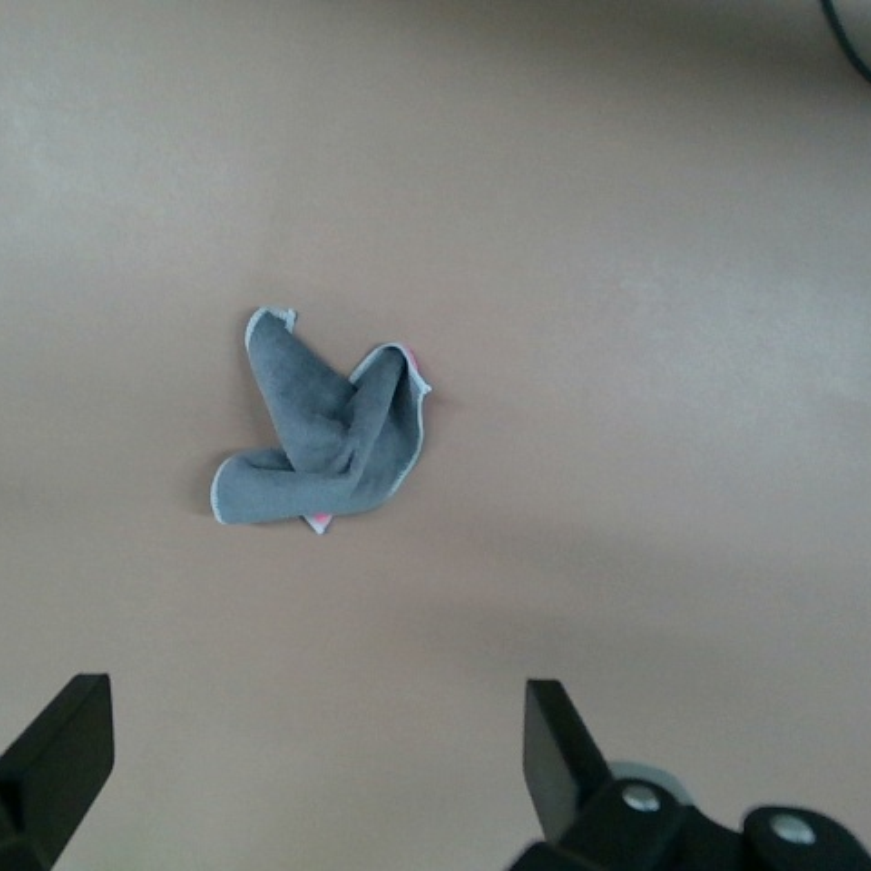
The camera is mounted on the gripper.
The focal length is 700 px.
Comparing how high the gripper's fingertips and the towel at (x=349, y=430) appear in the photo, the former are lower.
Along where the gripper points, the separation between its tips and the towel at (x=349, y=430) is 14 in.
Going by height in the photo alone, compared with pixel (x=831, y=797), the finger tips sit higher.
